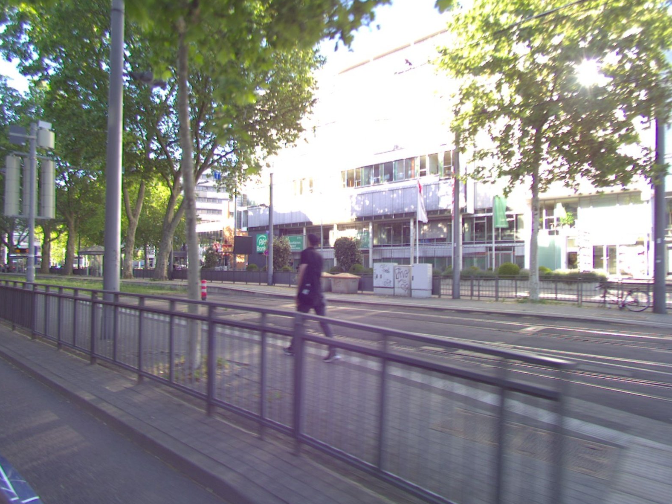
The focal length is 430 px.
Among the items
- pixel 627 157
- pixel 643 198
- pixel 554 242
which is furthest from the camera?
pixel 554 242

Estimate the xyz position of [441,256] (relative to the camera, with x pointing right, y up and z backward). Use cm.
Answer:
(1105, -41, -4464)

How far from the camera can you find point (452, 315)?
12.6 m

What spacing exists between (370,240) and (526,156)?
32.3m

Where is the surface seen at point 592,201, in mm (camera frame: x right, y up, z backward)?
(21507, 4114, -35895)

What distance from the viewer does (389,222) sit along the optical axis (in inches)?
1928

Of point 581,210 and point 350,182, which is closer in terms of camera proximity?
point 581,210

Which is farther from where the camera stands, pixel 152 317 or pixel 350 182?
pixel 350 182

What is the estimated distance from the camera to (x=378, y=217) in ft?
158

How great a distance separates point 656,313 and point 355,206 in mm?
38647

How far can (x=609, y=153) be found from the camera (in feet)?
42.7

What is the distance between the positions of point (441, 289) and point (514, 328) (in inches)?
318

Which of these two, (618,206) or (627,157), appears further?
(618,206)

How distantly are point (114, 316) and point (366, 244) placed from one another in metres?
40.9

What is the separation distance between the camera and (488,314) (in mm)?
12541

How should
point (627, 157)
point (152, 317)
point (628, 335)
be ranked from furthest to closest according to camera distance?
point (627, 157)
point (152, 317)
point (628, 335)

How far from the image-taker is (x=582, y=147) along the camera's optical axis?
14.0 metres

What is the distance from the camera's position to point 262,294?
18.8 metres

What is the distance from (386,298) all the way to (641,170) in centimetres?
1020

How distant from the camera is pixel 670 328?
10.2 metres

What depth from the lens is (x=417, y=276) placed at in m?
18.3

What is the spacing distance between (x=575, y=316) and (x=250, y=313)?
9226 millimetres

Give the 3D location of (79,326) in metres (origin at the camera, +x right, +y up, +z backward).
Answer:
(-5.31, -1.50, -8.79)
